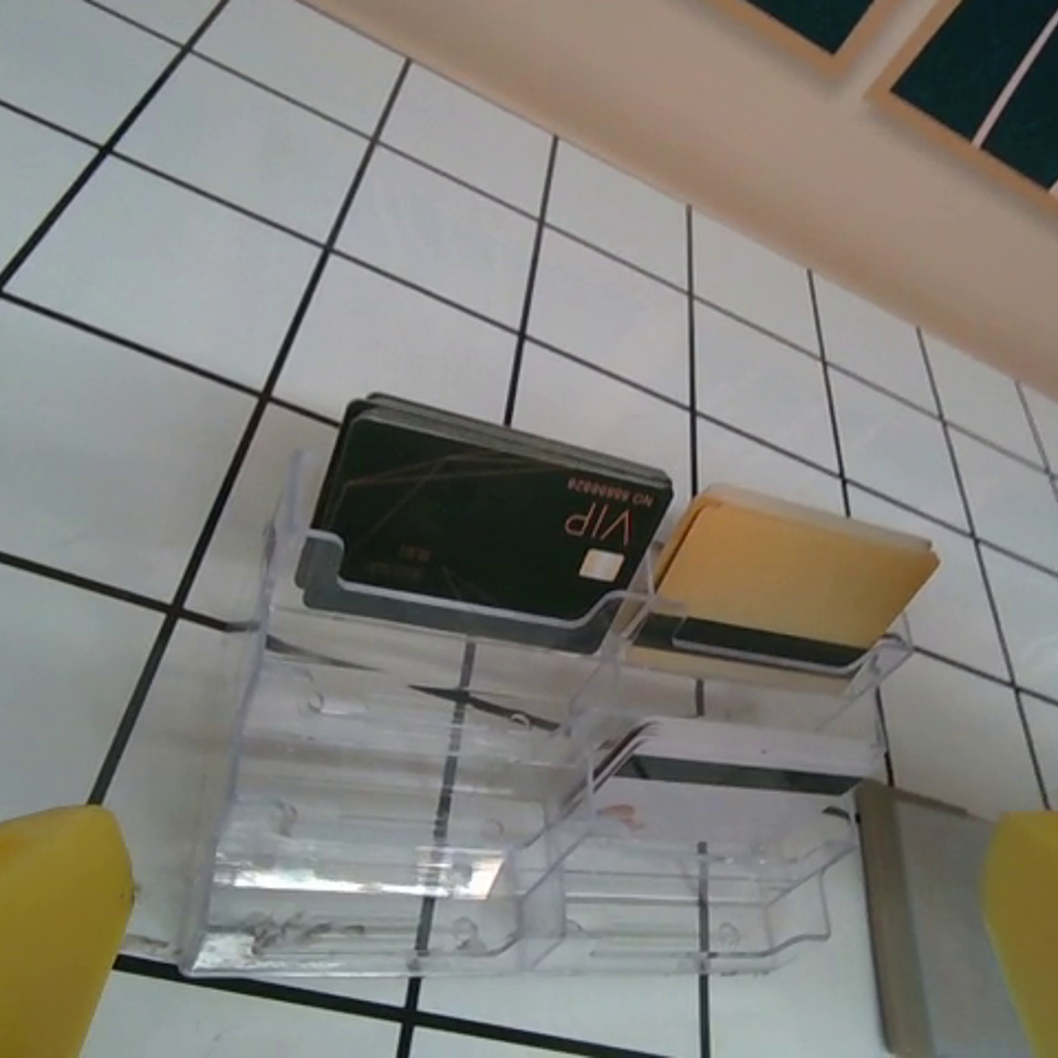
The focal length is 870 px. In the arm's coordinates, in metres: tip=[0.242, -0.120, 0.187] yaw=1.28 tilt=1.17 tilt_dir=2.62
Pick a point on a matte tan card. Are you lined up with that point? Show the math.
Matte tan card: pixel (792, 578)
Spot straight below the gripper: (229, 1043)
Error right in the image ~ 0.115 m
Error up in the image ~ 0.113 m
Image right, in the arm's axes = (cos(yaw), sin(yaw)) = (cos(1.28), sin(1.28)) = (0.287, 0.958)
Image up, in the arm's axes = (-sin(yaw), cos(yaw)) = (-0.958, 0.287)
Move = error right * image right + error up * image up = 0.115 * (0.287, 0.958) + 0.113 * (-0.958, 0.287) = (-0.075, 0.143) m
Target = tip + move = (0.242, -0.120) + (-0.075, 0.143) = (0.167, 0.023) m
Length of the move = sqrt((-0.075)**2 + 0.143**2) = 0.161 m
Lined up (within 0.02 m)? 0.161 >= 0.02, so no
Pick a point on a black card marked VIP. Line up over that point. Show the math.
Black card marked VIP: pixel (486, 519)
Spot straight below the gripper: (229, 1043)
Error right in the image ~ 0.021 m
Error up in the image ~ 0.105 m
Image right, in the arm's axes = (cos(yaw), sin(yaw)) = (cos(1.28), sin(1.28)) = (0.287, 0.958)
Image up, in the arm's axes = (-sin(yaw), cos(yaw)) = (-0.958, 0.287)
Move = error right * image right + error up * image up = 0.021 * (0.287, 0.958) + 0.105 * (-0.958, 0.287) = (-0.095, 0.050) m
Target = tip + move = (0.242, -0.120) + (-0.095, 0.050) = (0.147, -0.070) m
Length of the move = sqrt((-0.095)**2 + 0.050**2) = 0.107 m
Lined up to begin with (within 0.02 m)? 0.107 >= 0.02, so no
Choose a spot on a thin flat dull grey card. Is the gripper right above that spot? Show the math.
Thin flat dull grey card: pixel (935, 937)
Spot straight below the gripper: (229, 1043)
Error right in the image ~ 0.252 m
Error up in the image ~ 0.047 m
Image right, in the arm's axes = (cos(yaw), sin(yaw)) = (cos(1.28), sin(1.28)) = (0.287, 0.958)
Image up, in the arm's axes = (-sin(yaw), cos(yaw)) = (-0.958, 0.287)
Move = error right * image right + error up * image up = 0.252 * (0.287, 0.958) + 0.047 * (-0.958, 0.287) = (0.027, 0.255) m
Target = tip + move = (0.242, -0.120) + (0.027, 0.255) = (0.269, 0.135) m
Length of the move = sqrt(0.027**2 + 0.255**2) = 0.256 m
Lined up (within 0.02 m)? 0.256 >= 0.02, so no
